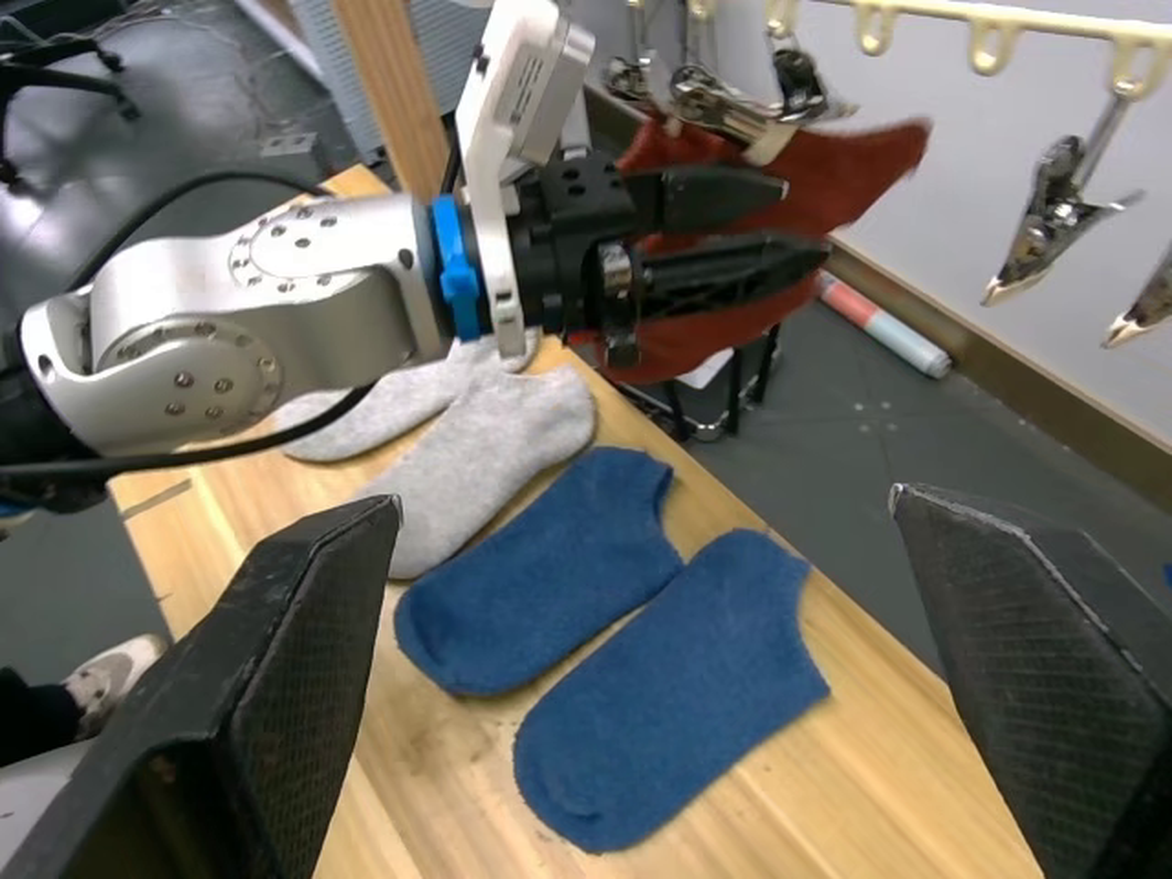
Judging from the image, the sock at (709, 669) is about 6 inches long.
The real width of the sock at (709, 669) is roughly 3 inches.
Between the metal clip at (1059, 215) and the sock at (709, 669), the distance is 9 inches.
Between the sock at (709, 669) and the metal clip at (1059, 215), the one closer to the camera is the metal clip.
